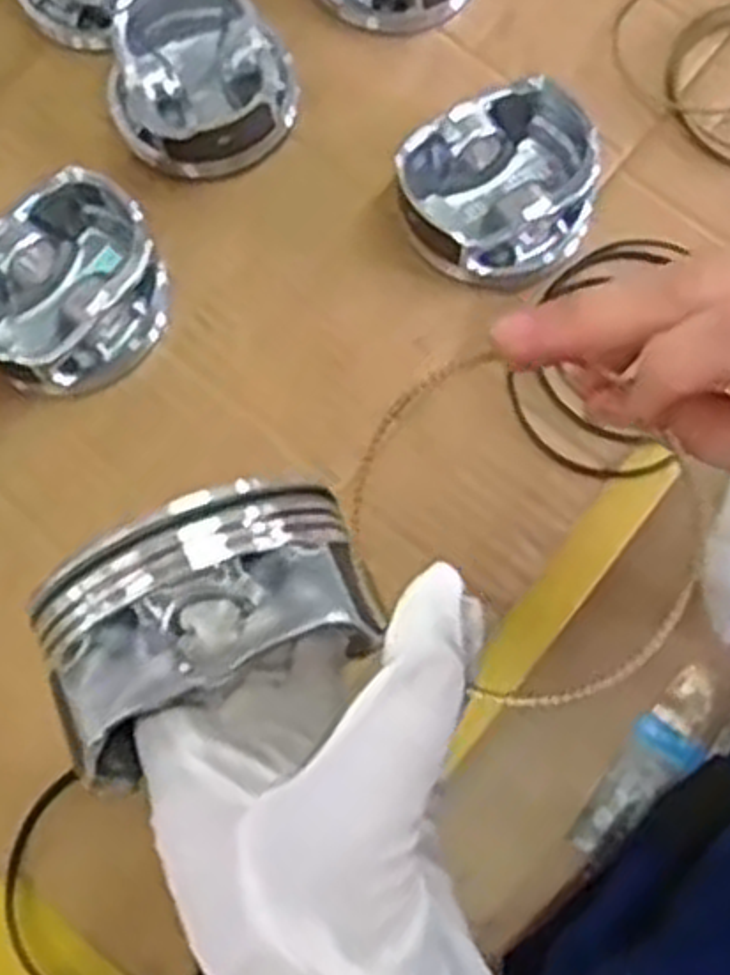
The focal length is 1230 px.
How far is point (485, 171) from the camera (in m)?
0.525
